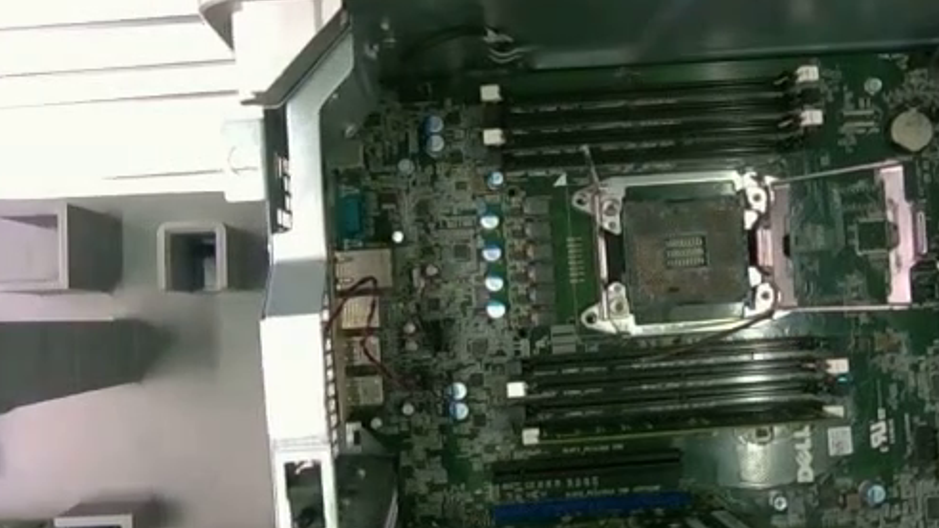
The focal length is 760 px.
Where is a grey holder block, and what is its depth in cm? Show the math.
Pixel: (67, 249)
Opposite edges: (59, 205), (59, 293)
Span in the image = 293 - 205 = 88 px
True span ~ 3.8 cm
Depth = focal length * true span / span in the image = 760 * 3.8 / 88 = 32.8 cm
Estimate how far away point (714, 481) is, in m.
0.357
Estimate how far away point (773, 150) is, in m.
0.361
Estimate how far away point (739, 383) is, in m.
0.357
